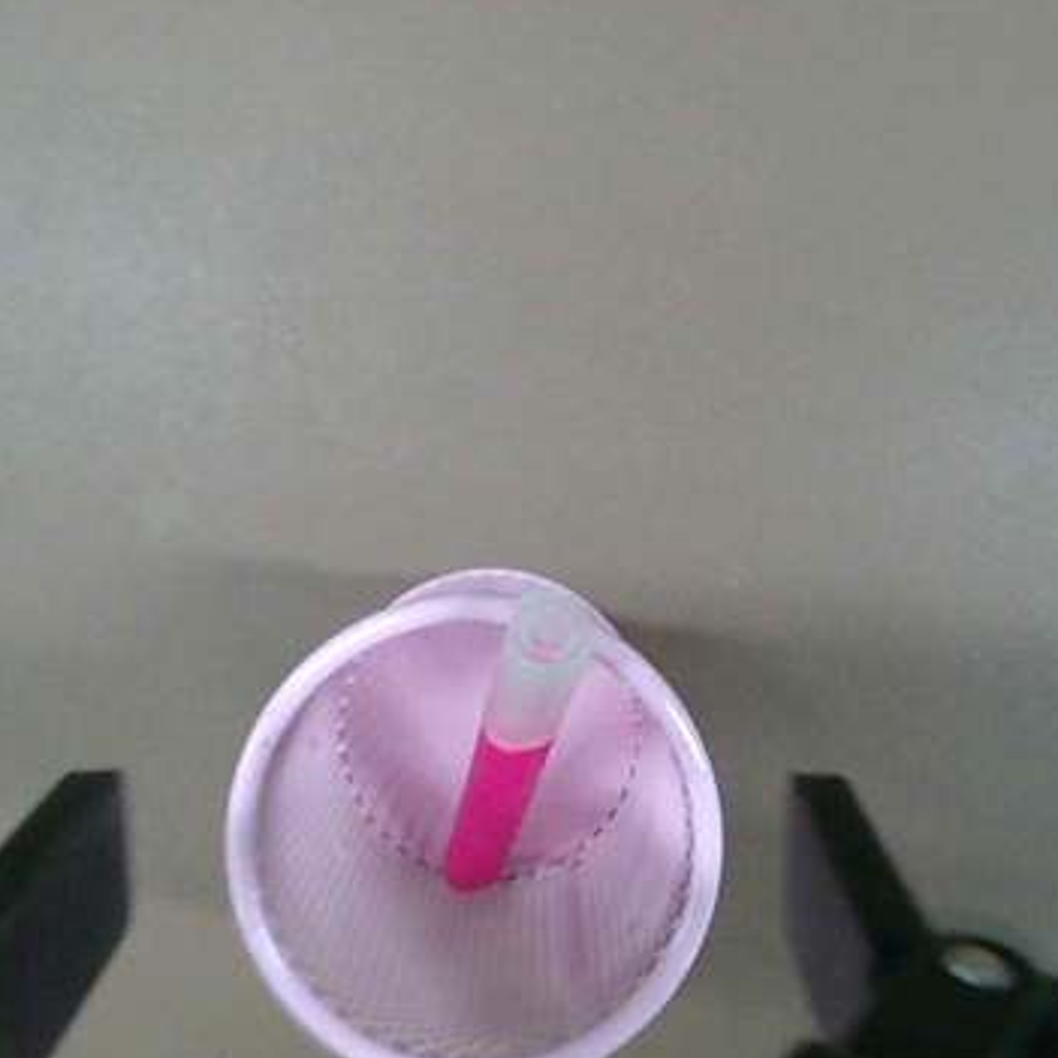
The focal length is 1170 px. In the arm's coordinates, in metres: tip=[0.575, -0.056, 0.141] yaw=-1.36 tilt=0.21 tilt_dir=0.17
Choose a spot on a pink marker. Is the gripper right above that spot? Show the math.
Pink marker: pixel (498, 803)
Where the gripper would land: (476, 768)
Offset right in the picture ≈ 0.004 m
Offset up in the picture ≈ -0.009 m
Picture right, in the arm's axes = (cos(yaw), sin(yaw)) = (cos(-1.36), sin(-1.36)) = (0.209, -0.978)
Picture up, in the arm's axes = (-sin(yaw), cos(yaw)) = (0.978, 0.209)
Move = offset right × picture right + offset up × picture up = 0.004 × (0.209, -0.978) + (-0.009) × (0.978, 0.209) = (-0.008, -0.006) m
Target = tip + move = (0.575, -0.056) + (-0.008, -0.006) = (0.567, -0.062) m
Distance to move = √((-0.008)² + (-0.006)²) = 0.010 m
Lined up (within 0.02 m)? 0.010 < 0.02, so yes
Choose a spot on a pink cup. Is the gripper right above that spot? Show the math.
Pink cup: pixel (311, 941)
Where the gripper would land: (476, 768)
Offset right in the picture ≈ -0.033 m
Offset up in the picture ≈ -0.033 m
Picture right, in the arm's axes = (cos(yaw), sin(yaw)) = (cos(-1.36), sin(-1.36)) = (0.209, -0.978)
Picture up, in the arm's axes = (-sin(yaw), cos(yaw)) = (0.978, 0.209)
Move = offset right × picture right + offset up × picture up = -0.033 × (0.209, -0.978) + (-0.033) × (0.978, 0.209) = (-0.039, 0.025) m
Target = tip + move = (0.575, -0.056) + (-0.039, 0.025) = (0.536, -0.031) m
Distance to move = √((-0.039)² + 0.025²) = 0.046 m
Lined up (within 0.02 m)? 0.046 ≥ 0.02, so no
